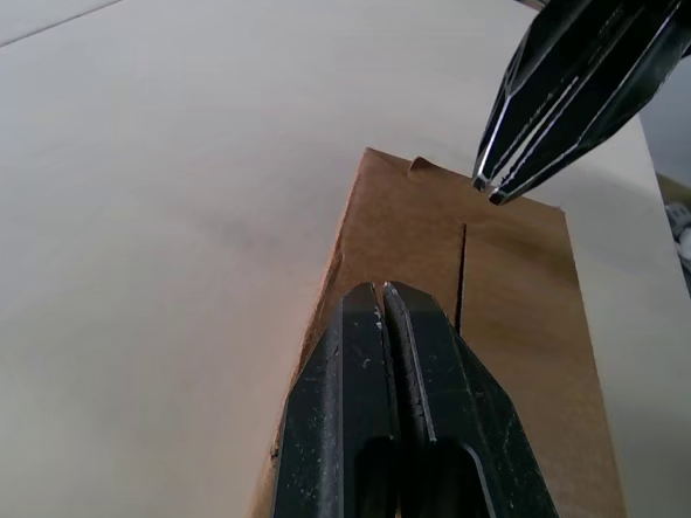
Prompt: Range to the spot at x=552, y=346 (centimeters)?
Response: 11.5 centimeters

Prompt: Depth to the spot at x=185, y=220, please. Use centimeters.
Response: 17.9 centimeters

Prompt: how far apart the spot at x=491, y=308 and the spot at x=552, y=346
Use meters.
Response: 0.018 meters

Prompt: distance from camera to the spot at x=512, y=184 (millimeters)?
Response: 98 millimeters

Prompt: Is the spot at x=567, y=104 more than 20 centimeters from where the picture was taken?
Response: No

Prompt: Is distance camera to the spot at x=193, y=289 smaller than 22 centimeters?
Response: Yes

